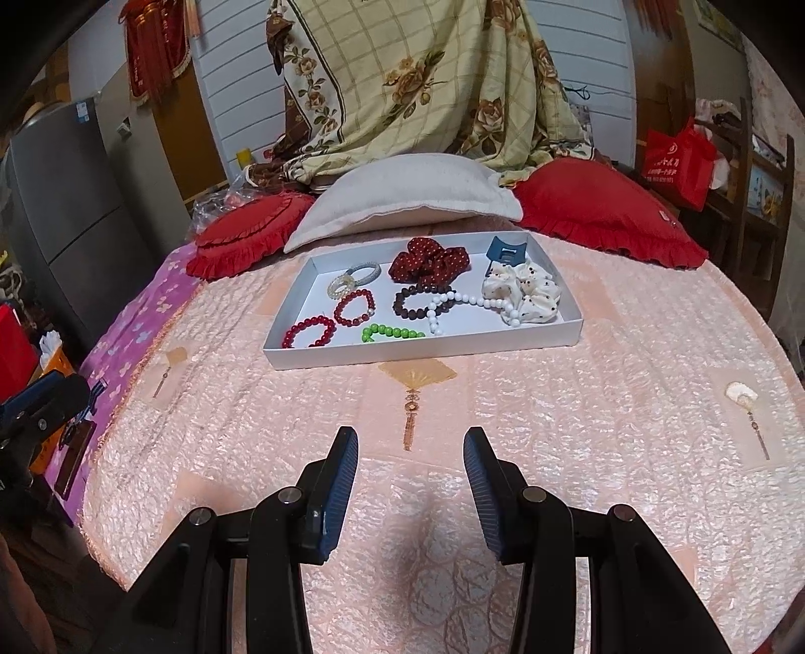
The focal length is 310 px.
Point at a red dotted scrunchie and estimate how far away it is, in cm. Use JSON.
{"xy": [429, 264], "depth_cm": 38.2}
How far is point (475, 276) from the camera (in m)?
0.392
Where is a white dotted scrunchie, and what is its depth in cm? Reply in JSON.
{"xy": [524, 292], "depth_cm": 31.4}
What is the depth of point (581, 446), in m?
0.214
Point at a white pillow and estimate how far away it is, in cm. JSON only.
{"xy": [403, 199], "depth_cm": 46.2}
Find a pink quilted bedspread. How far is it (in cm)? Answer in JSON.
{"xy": [554, 428], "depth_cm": 23.1}
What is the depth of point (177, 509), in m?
0.218
